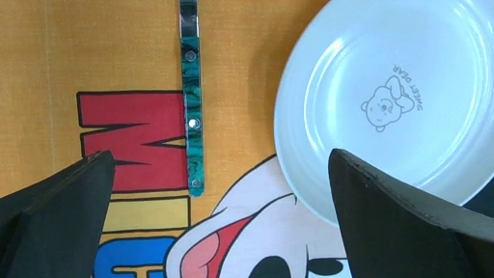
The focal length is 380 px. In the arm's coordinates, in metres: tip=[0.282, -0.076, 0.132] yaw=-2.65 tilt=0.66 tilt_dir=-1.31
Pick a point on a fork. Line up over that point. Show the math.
Fork: pixel (189, 62)
Going straight down, the gripper lands at: (193, 103)
Gap right in the picture ≈ -0.001 m
Gap up in the picture ≈ 0.027 m
Picture right, in the arm's axes = (cos(yaw), sin(yaw)) = (cos(-2.65), sin(-2.65)) = (-0.882, -0.472)
Picture up, in the arm's axes = (-sin(yaw), cos(yaw)) = (0.472, -0.882)
Move = gap right × picture right + gap up × picture up = -0.001 × (-0.882, -0.472) + 0.027 × (0.472, -0.882) = (0.014, -0.023) m
Goal = tip + move = (0.282, -0.076) + (0.014, -0.023) = (0.296, -0.099) m
Distance to move = √(0.014² + (-0.023)²) = 0.027 m
Lined up before the move (within 0.02 m)? 0.027 ≥ 0.02, so no
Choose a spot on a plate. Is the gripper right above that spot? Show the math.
Plate: pixel (405, 90)
Going straight down, the gripper lands at: (193, 103)
Gap right in the picture ≈ 0.160 m
Gap up in the picture ≈ 0.002 m
Picture right, in the arm's axes = (cos(yaw), sin(yaw)) = (cos(-2.65), sin(-2.65)) = (-0.882, -0.472)
Picture up, in the arm's axes = (-sin(yaw), cos(yaw)) = (0.472, -0.882)
Move = gap right × picture right + gap up × picture up = 0.160 × (-0.882, -0.472) + 0.002 × (0.472, -0.882) = (-0.140, -0.077) m
Goal = tip + move = (0.282, -0.076) + (-0.140, -0.077) = (0.142, -0.153) m
Distance to move = √((-0.140)² + (-0.077)²) = 0.160 m
Lined up (within 0.02 m)? 0.160 ≥ 0.02, so no
